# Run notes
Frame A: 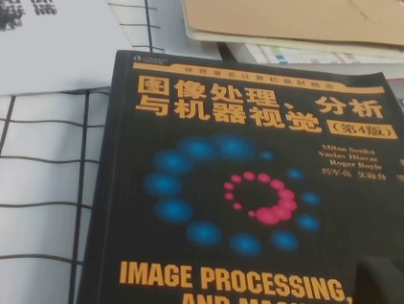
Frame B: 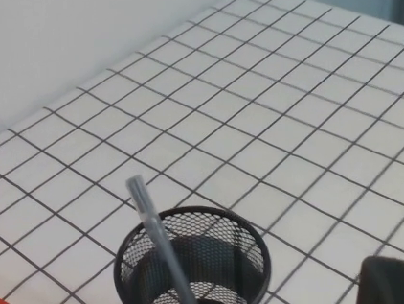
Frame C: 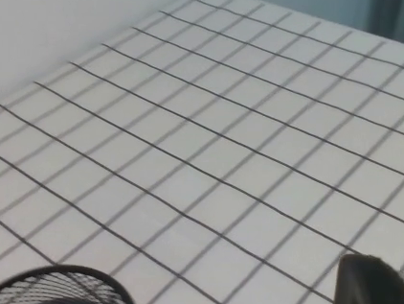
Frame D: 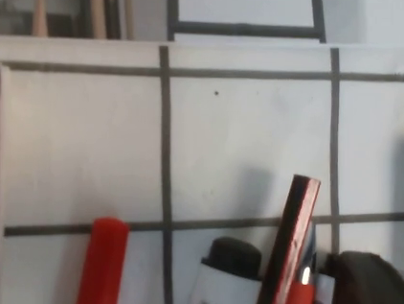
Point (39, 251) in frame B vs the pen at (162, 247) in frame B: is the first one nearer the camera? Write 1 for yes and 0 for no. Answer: 0
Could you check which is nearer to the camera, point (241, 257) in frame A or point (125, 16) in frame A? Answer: It looks like point (241, 257) in frame A is nearer.
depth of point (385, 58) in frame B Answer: Its depth is about 0.67 m.
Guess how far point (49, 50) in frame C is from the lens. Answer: It's roughly 0.60 m from the lens.
